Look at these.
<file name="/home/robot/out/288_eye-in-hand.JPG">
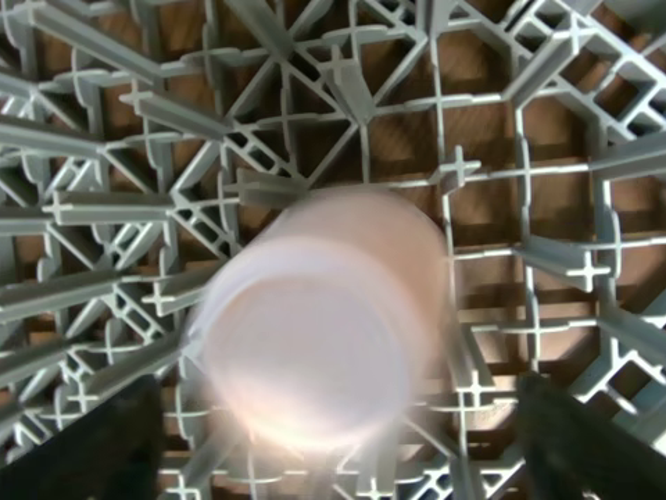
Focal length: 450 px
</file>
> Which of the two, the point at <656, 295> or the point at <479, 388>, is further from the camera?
The point at <656, 295>
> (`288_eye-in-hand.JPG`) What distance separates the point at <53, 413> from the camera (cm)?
26.2 cm
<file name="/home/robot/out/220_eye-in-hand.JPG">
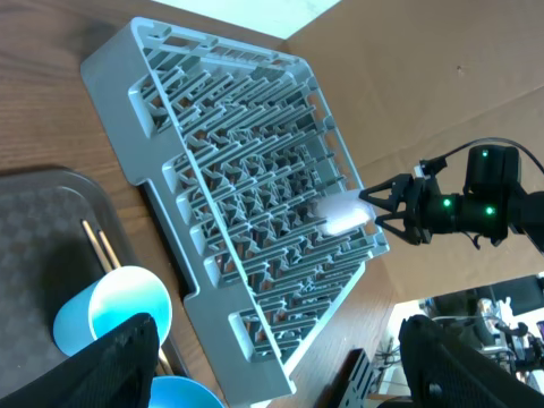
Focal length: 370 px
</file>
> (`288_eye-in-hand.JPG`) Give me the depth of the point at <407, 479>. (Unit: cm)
23.3 cm
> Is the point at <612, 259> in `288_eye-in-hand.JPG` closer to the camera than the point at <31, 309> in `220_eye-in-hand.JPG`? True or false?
True
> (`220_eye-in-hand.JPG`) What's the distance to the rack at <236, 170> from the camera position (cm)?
60.1 cm
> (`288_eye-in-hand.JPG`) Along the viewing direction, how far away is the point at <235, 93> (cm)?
24.2 cm
